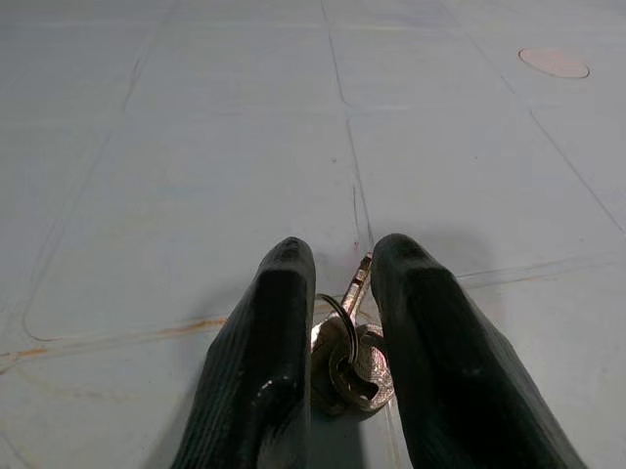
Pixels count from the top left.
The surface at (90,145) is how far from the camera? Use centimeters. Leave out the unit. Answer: 16.0
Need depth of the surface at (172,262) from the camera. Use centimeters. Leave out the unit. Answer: 12.7
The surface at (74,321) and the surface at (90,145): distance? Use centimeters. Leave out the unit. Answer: 8.1
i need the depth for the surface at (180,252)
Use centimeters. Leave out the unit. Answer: 13.0
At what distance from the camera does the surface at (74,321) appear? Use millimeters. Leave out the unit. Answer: 111
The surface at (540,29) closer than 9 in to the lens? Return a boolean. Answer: False
